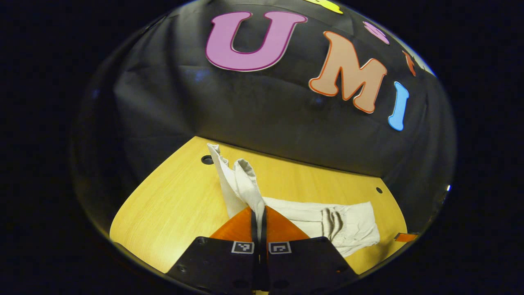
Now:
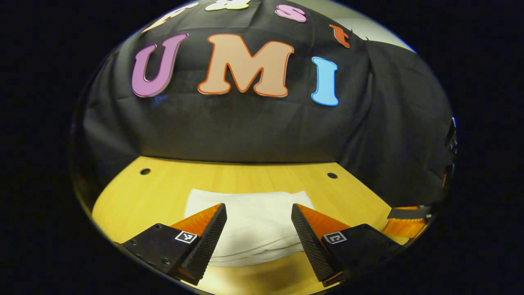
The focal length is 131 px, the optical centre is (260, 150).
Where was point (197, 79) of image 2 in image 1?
[304, 71]
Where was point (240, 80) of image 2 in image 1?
[346, 88]
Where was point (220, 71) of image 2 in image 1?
[333, 73]
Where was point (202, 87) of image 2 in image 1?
[313, 83]
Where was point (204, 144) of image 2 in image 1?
[288, 140]
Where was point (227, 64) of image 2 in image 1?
[340, 68]
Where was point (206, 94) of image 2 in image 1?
[313, 91]
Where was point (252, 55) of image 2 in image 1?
[360, 66]
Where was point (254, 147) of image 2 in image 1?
[332, 152]
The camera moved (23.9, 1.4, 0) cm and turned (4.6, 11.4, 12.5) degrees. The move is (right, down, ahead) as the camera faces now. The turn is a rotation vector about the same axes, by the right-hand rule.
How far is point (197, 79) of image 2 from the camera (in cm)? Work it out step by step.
Same point in image 1: (304, 71)
Lens distortion: too large to triangulate
Depth: about 36.0 cm
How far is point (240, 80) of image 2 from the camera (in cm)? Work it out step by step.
Same point in image 1: (346, 88)
Lens distortion: too large to triangulate
Depth: about 40.3 cm
